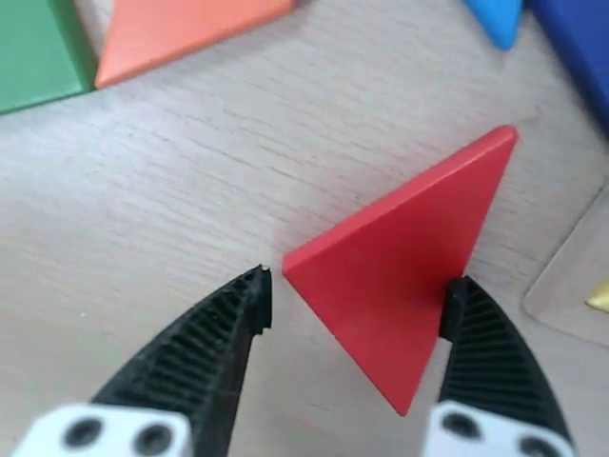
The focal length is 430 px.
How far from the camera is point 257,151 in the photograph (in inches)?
4.42

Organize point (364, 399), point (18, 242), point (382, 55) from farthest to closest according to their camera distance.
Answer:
point (364, 399), point (18, 242), point (382, 55)

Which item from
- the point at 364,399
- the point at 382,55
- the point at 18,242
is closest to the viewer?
the point at 382,55

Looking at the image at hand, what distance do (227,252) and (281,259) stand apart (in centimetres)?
1.6

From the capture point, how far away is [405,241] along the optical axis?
0.121 m

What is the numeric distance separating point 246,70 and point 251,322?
0.209ft

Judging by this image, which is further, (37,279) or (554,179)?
(37,279)

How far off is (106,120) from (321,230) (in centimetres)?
6.4

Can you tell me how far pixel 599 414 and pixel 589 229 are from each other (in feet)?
0.238

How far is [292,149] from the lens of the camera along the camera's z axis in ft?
0.366

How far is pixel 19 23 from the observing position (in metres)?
0.099

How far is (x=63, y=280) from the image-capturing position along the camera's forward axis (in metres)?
0.133

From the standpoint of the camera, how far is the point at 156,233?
0.407ft

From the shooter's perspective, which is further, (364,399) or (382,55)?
(364,399)

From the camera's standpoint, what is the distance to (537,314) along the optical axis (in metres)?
0.126

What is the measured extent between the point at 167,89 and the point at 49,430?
7.7 cm

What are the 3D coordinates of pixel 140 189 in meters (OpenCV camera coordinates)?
(-0.043, -0.009, 0.118)

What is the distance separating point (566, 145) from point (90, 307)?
0.467ft

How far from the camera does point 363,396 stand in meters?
0.148

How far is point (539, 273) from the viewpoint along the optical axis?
122 mm

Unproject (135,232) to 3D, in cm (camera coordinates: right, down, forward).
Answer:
(-4.7, 0.3, 12.4)

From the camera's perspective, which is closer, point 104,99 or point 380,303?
point 104,99

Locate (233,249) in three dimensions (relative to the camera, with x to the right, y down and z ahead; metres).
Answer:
(-0.019, 0.008, 0.126)
